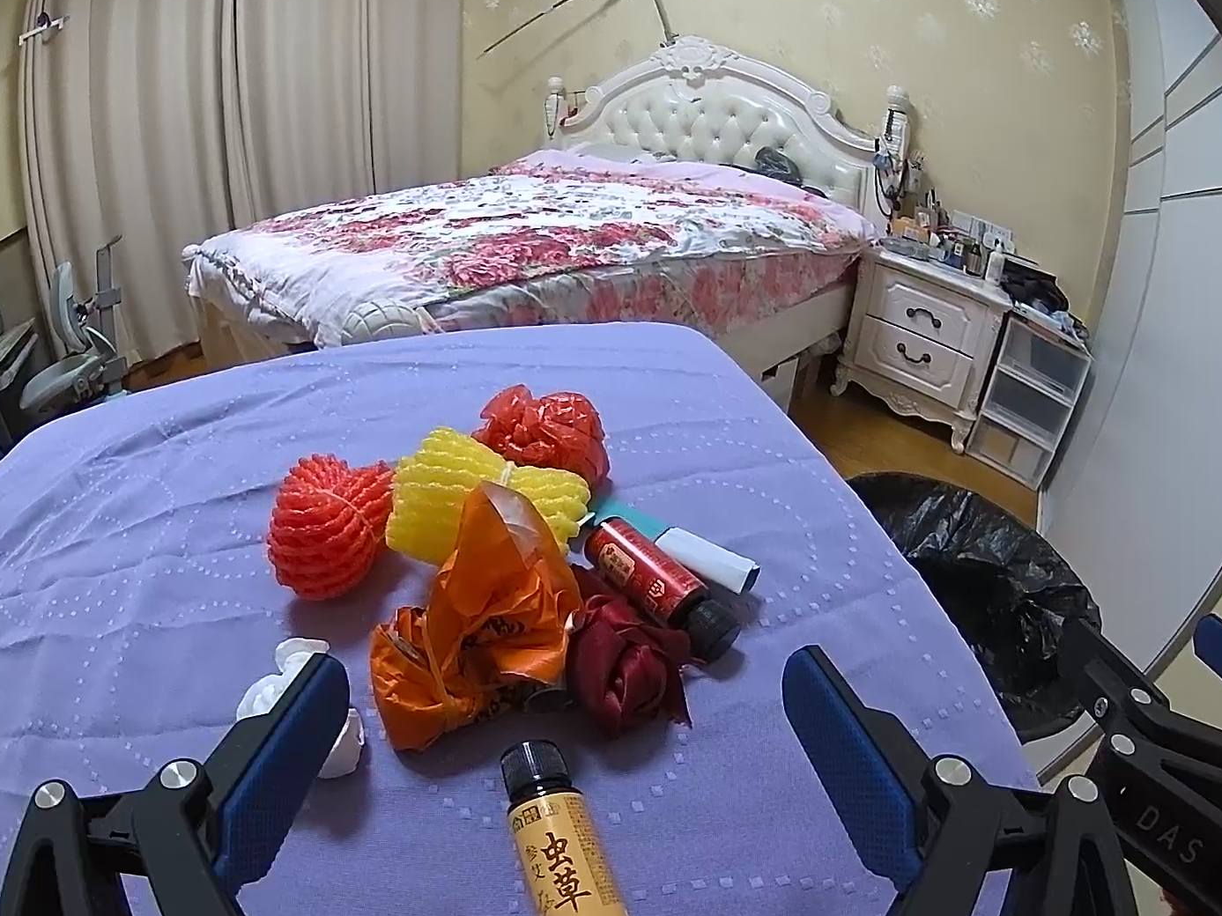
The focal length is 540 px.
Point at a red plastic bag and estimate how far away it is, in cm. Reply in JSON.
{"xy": [554, 432], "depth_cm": 25.6}
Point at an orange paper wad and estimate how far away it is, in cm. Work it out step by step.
Pixel: (505, 599)
Edges: (428, 600), (549, 684)
Span in the image = √((549 - 428)² + (684 - 600)²) = 147 px
Real span ≈ 4.4 cm
Depth = focal length × real span / span in the image = 540 × 4.4 / 147 = 16.2 cm
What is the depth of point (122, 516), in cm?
26.4
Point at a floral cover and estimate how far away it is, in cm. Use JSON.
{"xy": [573, 237], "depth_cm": 79.4}
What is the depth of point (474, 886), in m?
0.13
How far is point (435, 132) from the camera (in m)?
2.54
